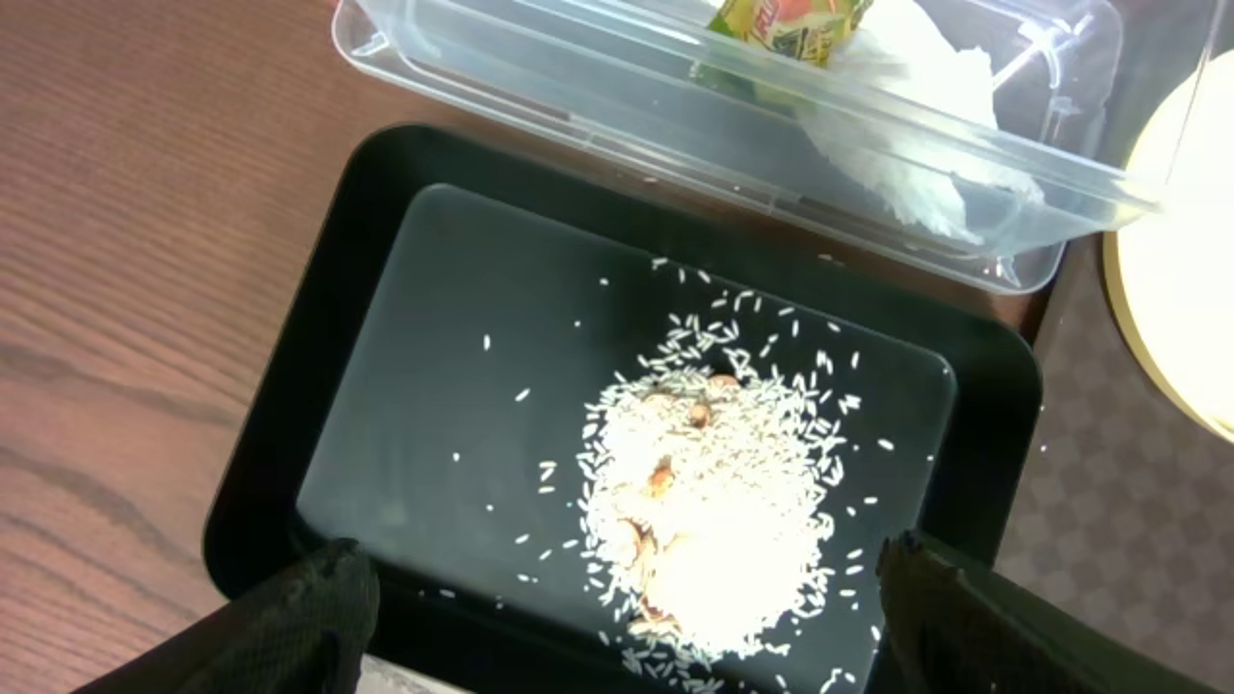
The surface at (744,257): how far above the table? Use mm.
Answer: 15 mm
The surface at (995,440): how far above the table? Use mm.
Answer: 22 mm
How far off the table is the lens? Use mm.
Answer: 265 mm
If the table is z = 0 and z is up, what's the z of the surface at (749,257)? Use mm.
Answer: 16 mm
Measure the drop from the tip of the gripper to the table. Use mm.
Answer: 167 mm
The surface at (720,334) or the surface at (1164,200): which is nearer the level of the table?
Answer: the surface at (720,334)
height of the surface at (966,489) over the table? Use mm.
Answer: 15 mm
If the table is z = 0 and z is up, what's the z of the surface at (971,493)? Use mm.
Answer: 18 mm
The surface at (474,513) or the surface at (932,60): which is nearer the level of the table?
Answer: the surface at (474,513)
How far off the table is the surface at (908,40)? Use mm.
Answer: 26 mm
